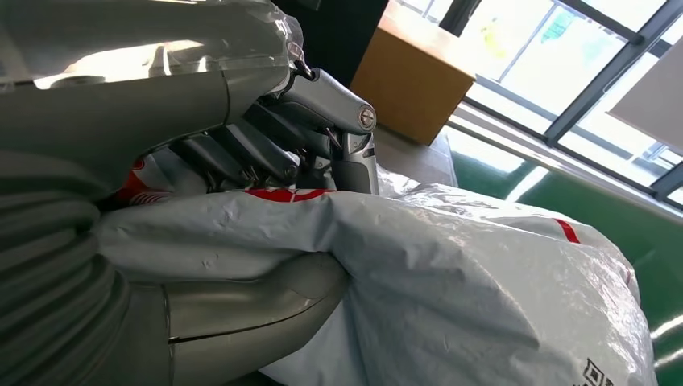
Give an estimate of the distance between the box seen at [411, 72] and the spot at pixel [393, 95]. I get 1.1 inches.
Give me the range from the camera to the box seen at [411, 72]. 13.6 inches or so.
Which is at a greater distance from the camera, the spot at pixel [330, 18] or the spot at pixel [389, 104]? That's the spot at pixel [389, 104].
